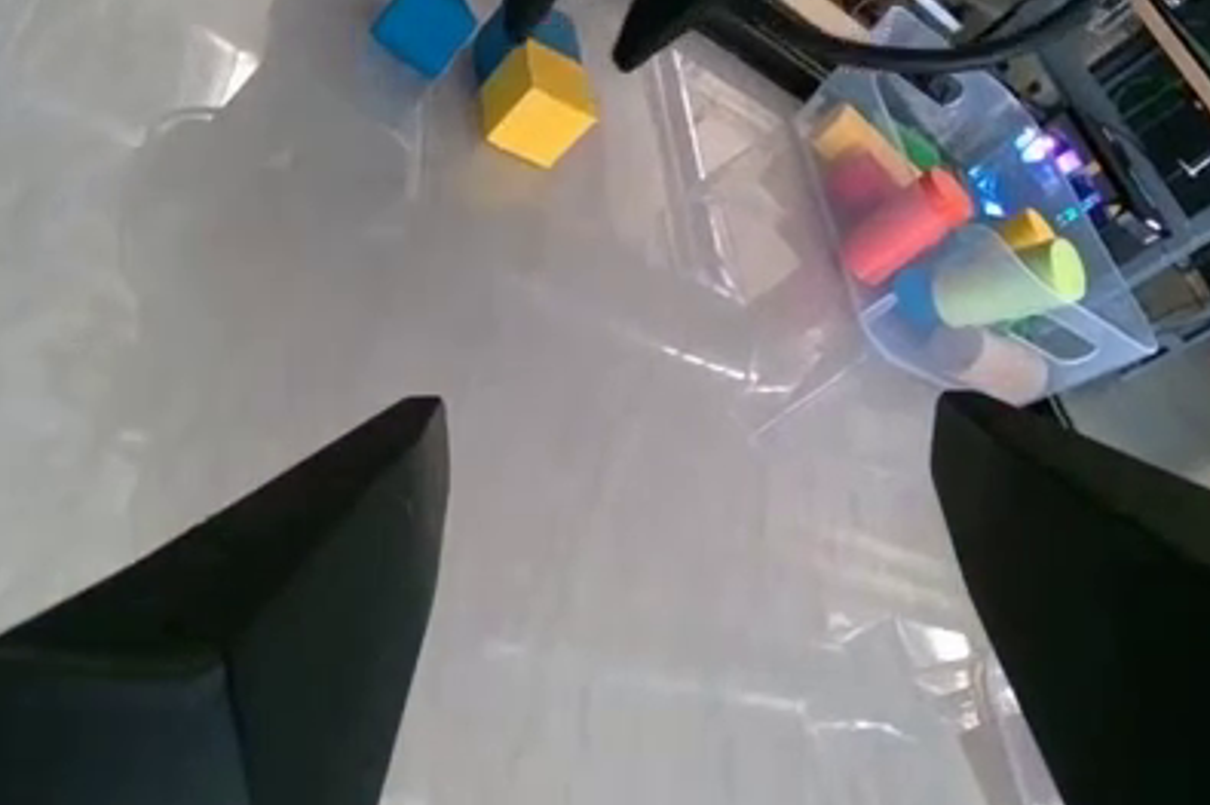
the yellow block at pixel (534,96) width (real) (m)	0.04
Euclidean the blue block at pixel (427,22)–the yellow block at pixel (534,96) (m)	0.05
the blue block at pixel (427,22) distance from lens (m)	0.36
